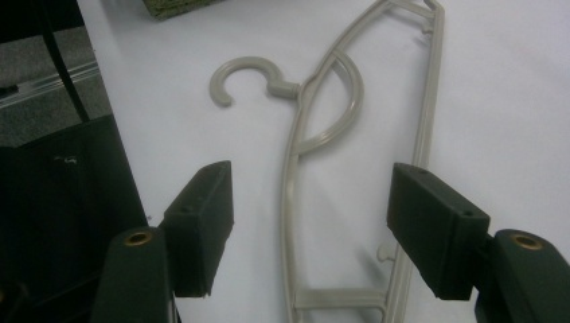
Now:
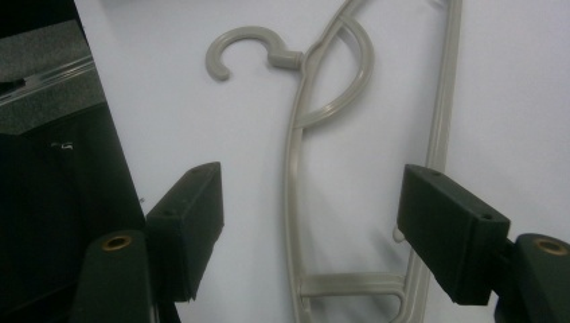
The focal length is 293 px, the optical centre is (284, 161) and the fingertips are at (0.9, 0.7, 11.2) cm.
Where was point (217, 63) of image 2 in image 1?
[220, 90]
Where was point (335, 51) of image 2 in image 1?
[329, 83]
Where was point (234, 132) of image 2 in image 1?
[235, 156]
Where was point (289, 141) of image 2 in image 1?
[286, 166]
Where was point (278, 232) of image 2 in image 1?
[275, 249]
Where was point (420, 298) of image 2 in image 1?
[399, 310]
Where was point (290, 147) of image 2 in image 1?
[287, 172]
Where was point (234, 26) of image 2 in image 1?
[237, 55]
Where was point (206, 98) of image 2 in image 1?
[209, 123]
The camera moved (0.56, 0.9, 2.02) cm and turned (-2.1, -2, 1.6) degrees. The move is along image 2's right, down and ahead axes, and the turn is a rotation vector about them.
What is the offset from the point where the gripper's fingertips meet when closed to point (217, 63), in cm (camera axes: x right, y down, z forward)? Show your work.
Match in image 1: (220, 90)
Lens distortion: small
Corrected for the turn = (220, 90) rotated by (2.1, 2, -1.6) degrees = (228, 81)
Disparity in y = 81 - 63 = 18 px
Pixels from centre = 81 - 161 = -80 px
Depth = (focal length × move down - pixels from centre × move ahead) / disparity = (293 × 0.9 - (-80) × 2.02) / 18 = (263.7 - (-161.6)) / 18 = 425.3 / 18 = 23.6 cm
Right of the camera = (x - centre x) × depth / focal length = (217 - 284) × 23.6 / 293 = -5.4 cm
Down from the camera = (y - centre y) × depth / focal length = (63 - 161) × 23.6 / 293 = -7.9 cm
From the fingertips = (right, down, depth) - fingertips = (-5.4, -7.9, 23.6) - (0.9, 0.7, 11.2) = (-6.3, -8.6, 12.4) cm
Would the fingertips close on that exact spot? no
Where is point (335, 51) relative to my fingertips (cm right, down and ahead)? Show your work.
Match in image 1: (329, 83)
Lens distortion: small
Corrected for the turn = (329, 83) rotated by (2.1, 2, -1.6) degrees = (338, 69)
Disparity in y = 69 - 51 = 18 px
Pixels from centre = 69 - 161 = -92 px
Depth = (focal length × move down - pixels from centre × move ahead) / disparity = (293 × 0.9 - (-92) × 2.02) / 18 = (263.7 - (-185.84)) / 18 = 449.54 / 18 = 25.0 cm
Right of the camera = (x - centre x) × depth / focal length = (335 - 284) × 25.0 / 293 = 4.4 cm
Down from the camera = (y - centre y) × depth / focal length = (51 - 161) × 25.0 / 293 = -9.4 cm
From the fingertips = (right, down, depth) - fingertips = (4.4, -9.4, 25.0) - (0.9, 0.7, 11.2) = (3.5, -10.1, 13.8) cm
Would the fingertips close on that exact spot? no
